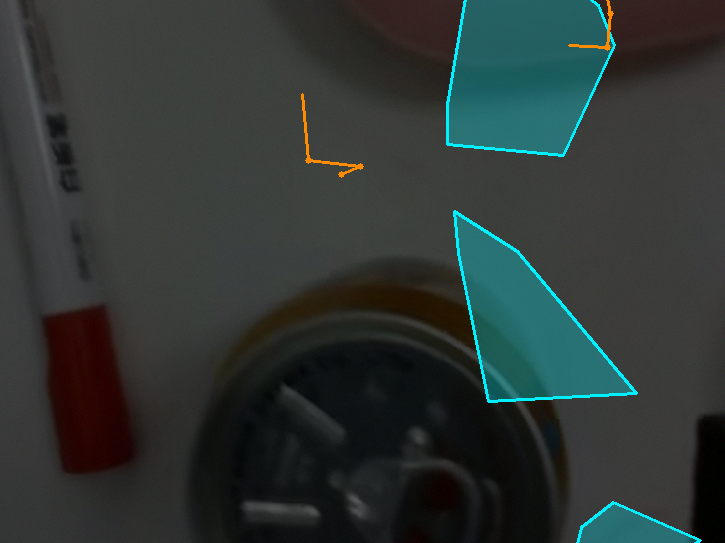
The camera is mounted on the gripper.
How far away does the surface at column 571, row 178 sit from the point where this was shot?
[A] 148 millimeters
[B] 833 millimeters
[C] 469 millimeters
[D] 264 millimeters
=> D
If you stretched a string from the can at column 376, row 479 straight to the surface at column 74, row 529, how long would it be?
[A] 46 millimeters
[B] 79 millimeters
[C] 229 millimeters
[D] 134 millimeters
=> D
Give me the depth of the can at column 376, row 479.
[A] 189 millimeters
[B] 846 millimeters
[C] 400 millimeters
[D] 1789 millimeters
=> A
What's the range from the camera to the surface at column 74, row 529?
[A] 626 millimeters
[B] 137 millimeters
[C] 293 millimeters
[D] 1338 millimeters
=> C
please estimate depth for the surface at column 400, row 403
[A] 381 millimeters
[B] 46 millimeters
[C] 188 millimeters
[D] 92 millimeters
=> C
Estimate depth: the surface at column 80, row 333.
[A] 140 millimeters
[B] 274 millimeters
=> B
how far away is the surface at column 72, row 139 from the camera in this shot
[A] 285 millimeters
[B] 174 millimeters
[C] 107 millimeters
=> A
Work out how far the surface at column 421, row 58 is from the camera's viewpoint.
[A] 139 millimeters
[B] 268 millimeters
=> B
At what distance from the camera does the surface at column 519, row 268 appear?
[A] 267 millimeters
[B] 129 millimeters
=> A
